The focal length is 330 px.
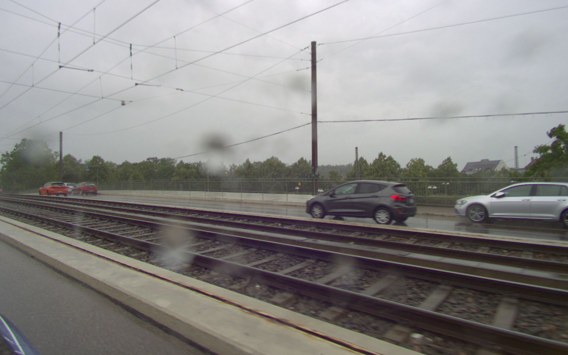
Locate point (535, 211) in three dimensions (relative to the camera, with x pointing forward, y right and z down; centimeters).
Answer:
(1117, 824, 107)

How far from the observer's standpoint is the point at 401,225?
33.8 feet

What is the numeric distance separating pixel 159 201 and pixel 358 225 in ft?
78.3

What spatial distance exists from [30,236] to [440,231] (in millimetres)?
9753

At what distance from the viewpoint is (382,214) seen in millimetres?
10773

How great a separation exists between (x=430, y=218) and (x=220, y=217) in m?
6.80

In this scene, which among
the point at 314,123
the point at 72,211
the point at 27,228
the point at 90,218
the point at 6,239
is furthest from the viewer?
the point at 314,123

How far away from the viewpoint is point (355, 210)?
11323 millimetres

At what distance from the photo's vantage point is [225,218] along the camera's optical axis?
11.5 meters

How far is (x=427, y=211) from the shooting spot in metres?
9.92

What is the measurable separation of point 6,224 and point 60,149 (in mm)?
61941

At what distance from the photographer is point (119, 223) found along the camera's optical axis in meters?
9.95

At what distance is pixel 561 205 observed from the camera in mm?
10773

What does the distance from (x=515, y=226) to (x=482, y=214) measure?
1.02 metres

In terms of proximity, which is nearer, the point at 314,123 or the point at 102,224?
the point at 102,224

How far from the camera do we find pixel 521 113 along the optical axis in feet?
54.3

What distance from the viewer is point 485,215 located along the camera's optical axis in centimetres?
1201

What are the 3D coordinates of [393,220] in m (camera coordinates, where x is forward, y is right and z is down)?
(10.66, 3.49, 1.33)

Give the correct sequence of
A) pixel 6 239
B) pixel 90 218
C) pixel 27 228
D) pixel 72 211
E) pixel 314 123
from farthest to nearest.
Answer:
1. pixel 314 123
2. pixel 72 211
3. pixel 90 218
4. pixel 27 228
5. pixel 6 239

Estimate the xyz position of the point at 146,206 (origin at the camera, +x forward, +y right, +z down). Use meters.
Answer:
(16.75, -7.13, 1.47)

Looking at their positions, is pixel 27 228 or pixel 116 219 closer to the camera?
pixel 27 228

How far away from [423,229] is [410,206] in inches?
67.3

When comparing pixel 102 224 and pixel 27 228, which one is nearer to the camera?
pixel 27 228
